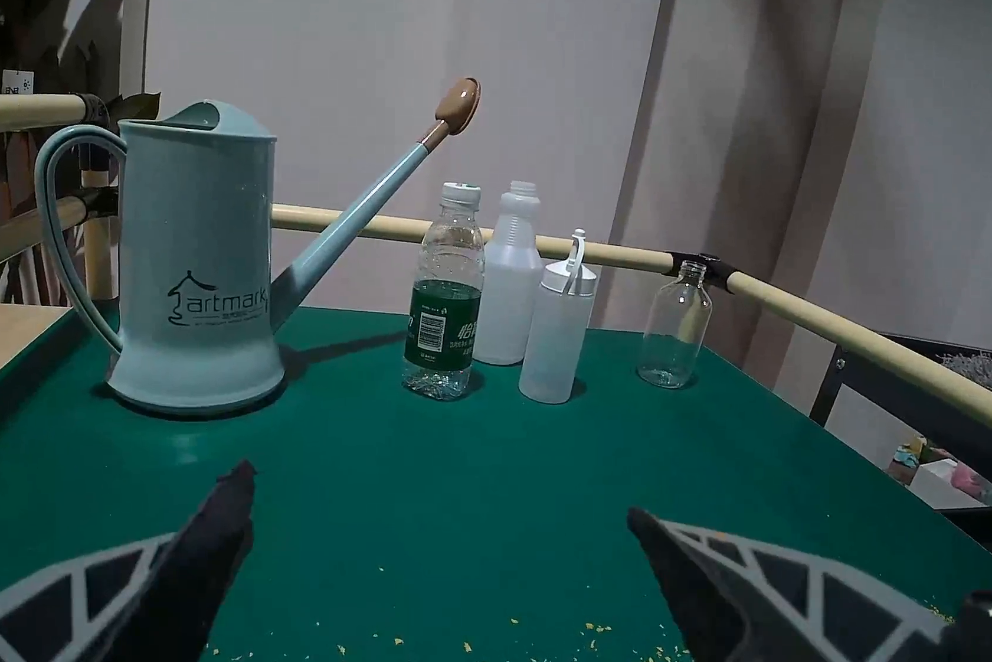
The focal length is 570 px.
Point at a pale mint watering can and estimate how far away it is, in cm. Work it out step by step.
Position in the image: (205, 308)
Endpoints: (255, 121), (278, 384)
Size in the image = √((278 − 255)² + (384 − 121)²) = 264 px
Real size ≈ 20.1 cm
Depth = focal length × real size ÷ size in the image = 570 × 20.1 ÷ 264 = 43.4 cm
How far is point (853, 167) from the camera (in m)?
1.710
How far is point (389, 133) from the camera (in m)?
1.547
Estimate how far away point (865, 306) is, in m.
1.943
